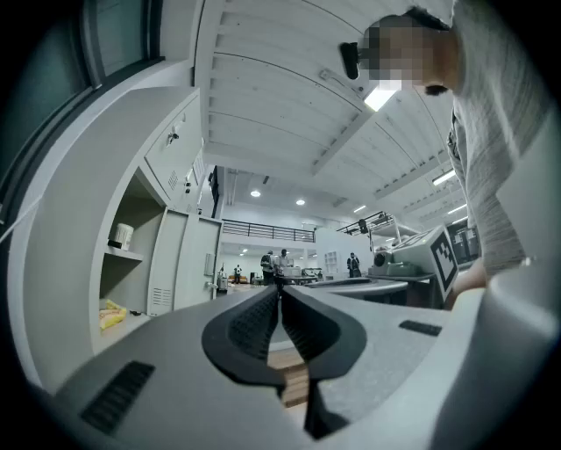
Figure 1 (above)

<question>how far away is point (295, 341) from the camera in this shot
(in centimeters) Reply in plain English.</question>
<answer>The image puts point (295, 341) at a depth of 9 cm.</answer>
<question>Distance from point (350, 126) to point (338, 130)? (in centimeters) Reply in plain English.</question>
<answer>The actual distance between point (338, 130) and point (350, 126) is close to 19 cm.</answer>
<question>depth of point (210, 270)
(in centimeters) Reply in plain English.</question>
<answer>Measured from the camera, point (210, 270) is 50 cm away.</answer>
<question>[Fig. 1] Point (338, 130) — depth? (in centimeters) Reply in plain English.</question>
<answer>Judging by eye, point (338, 130) is 153 cm from the camera.</answer>
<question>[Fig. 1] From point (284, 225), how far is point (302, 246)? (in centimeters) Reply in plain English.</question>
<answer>Point (302, 246) lies at a distance from point (284, 225) of about 105 cm.</answer>
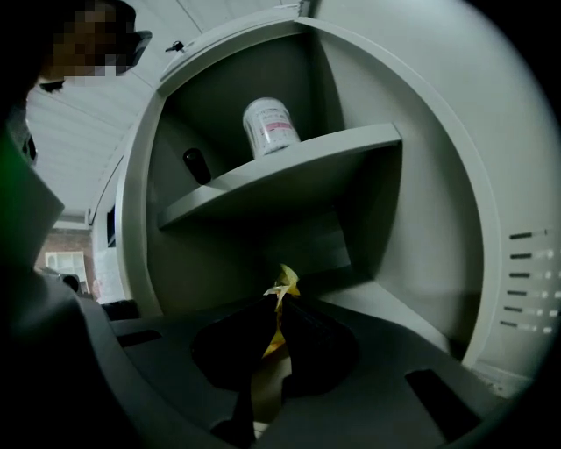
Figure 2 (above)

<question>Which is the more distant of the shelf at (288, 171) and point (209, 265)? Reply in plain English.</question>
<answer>Comparing the shelf at (288, 171) with point (209, 265), the object at greater depth is point (209, 265).</answer>
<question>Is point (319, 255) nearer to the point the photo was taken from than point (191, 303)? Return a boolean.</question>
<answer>false</answer>
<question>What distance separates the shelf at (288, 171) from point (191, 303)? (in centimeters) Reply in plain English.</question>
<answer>The real-world distance between the shelf at (288, 171) and point (191, 303) is approximately 20 cm.</answer>
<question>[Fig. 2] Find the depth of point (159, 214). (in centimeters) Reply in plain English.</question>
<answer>Measured from the camera, point (159, 214) is 14 cm away.</answer>
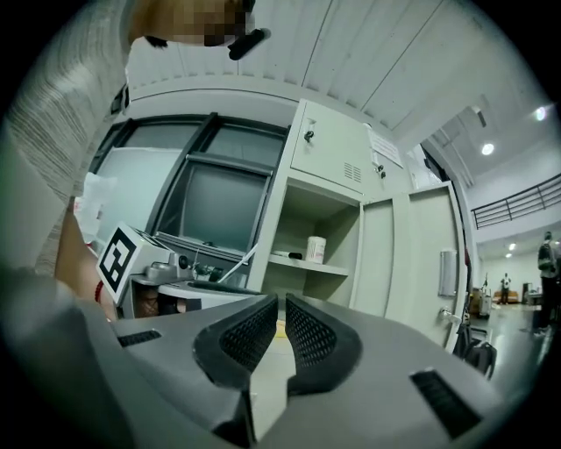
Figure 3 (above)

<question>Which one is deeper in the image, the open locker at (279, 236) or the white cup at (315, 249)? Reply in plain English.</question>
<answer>Of the white cup at (315, 249) and the open locker at (279, 236), the more remote from the camera is the open locker.</answer>
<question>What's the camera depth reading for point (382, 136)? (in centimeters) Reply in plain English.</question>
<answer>The camera is separated from point (382, 136) by 51 cm.</answer>
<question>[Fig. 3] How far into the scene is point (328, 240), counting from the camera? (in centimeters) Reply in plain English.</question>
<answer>From the lens, point (328, 240) is about 57 cm away.</answer>
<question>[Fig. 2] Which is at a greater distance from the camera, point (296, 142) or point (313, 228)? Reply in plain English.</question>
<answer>Measured from the camera, the farther of point (296, 142) and point (313, 228) is point (313, 228).</answer>
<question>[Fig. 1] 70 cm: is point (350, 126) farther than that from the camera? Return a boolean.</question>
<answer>true</answer>
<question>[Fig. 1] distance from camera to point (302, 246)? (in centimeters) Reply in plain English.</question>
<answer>From the lens, point (302, 246) is about 443 cm away.</answer>
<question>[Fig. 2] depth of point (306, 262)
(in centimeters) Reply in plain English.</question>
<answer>The estimated depth of point (306, 262) from the camera is 44 cm.</answer>
